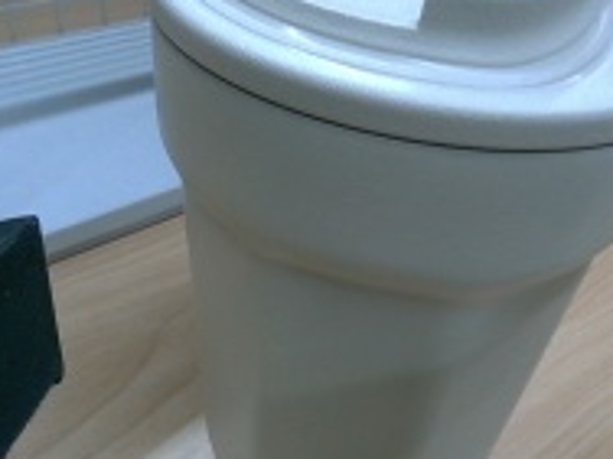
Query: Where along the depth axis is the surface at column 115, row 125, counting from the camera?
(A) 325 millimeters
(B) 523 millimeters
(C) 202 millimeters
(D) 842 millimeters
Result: (A) 325 millimeters
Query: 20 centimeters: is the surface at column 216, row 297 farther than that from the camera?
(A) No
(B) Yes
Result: (A) No
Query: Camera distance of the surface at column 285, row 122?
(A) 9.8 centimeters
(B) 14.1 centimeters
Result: (A) 9.8 centimeters
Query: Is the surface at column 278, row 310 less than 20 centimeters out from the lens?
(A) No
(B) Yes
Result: (B) Yes
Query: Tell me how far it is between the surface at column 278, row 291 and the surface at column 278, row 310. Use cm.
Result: 0.5 centimeters.
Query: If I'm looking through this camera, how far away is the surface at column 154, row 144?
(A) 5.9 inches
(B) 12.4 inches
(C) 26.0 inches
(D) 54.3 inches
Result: (B) 12.4 inches
